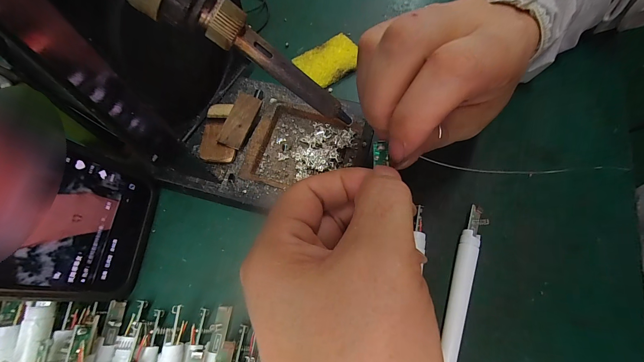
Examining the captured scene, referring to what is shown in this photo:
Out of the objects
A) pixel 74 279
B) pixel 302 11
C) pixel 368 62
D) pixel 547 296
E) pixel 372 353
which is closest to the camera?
pixel 372 353

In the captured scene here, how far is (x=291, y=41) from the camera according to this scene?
25.6 cm

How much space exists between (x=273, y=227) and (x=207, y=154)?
109mm

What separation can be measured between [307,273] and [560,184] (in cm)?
21.4

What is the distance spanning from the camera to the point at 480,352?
0.16 metres

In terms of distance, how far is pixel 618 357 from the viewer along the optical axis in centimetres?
15.8

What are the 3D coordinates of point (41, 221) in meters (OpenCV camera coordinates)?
(-0.134, 0.019, 0.134)

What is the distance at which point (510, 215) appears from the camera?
0.20 meters

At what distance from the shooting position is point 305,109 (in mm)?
212

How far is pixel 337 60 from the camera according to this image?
0.789 feet

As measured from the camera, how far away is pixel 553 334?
6.43 inches

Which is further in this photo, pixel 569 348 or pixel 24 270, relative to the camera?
pixel 569 348

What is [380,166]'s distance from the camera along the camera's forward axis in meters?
0.13

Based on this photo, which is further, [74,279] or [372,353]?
[74,279]

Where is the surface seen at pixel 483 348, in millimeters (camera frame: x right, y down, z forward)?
(93, 96, 161)

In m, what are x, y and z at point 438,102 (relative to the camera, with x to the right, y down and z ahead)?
(0.043, -0.029, 0.104)

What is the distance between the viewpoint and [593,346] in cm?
16.0

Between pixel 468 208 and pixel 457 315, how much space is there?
0.07 metres

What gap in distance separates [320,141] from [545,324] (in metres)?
0.18

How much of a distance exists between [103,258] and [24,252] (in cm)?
3.5

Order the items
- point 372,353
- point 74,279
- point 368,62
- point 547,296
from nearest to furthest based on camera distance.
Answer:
1. point 372,353
2. point 368,62
3. point 74,279
4. point 547,296

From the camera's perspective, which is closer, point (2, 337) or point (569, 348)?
point (2, 337)
